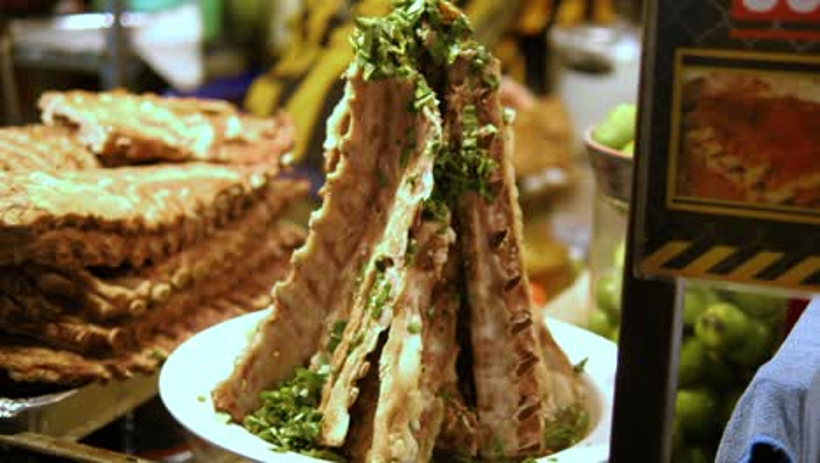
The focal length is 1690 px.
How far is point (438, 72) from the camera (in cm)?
174.9
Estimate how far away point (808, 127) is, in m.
1.352
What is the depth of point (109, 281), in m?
1.993
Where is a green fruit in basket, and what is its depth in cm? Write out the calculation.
Pixel: (722, 325)
Opposite edges: (696, 334), (747, 318)
Apparent span = sqrt((747 - 696)^2 + (334 - 318)^2) = 53 px
Physical span ≈ 6.0 cm
Distance from the camera = focal length * physical span / apparent span = 1690 * 6.0 / 53 = 191.3 cm
